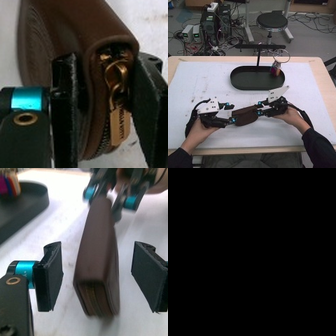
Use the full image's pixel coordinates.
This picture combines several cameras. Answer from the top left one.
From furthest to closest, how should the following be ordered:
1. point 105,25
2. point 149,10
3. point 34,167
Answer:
point 149,10 > point 105,25 > point 34,167

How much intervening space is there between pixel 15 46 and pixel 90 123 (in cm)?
13.1

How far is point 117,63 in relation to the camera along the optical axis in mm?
99

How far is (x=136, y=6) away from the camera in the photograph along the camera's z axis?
24.7 cm

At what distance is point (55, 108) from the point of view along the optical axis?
0.08 meters

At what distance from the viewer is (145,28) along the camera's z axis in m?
0.23

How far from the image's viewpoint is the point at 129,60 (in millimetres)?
101

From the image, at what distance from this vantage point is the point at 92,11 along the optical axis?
105 millimetres

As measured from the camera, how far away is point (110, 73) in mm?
99

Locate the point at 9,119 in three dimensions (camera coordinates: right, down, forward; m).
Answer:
(-0.020, 0.010, 0.073)

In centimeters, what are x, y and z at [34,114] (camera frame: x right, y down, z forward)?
(-1.4, 0.9, 7.6)

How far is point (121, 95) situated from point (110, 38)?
2.2cm

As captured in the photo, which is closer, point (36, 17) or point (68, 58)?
point (68, 58)

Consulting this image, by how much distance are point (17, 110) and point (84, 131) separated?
0.03 meters

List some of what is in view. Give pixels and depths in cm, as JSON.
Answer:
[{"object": "pouch", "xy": [62, 10], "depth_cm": 10.8}]

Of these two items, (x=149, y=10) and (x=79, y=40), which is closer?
(x=79, y=40)

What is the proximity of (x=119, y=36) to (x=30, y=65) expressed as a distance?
76mm

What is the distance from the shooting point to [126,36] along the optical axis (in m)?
0.10
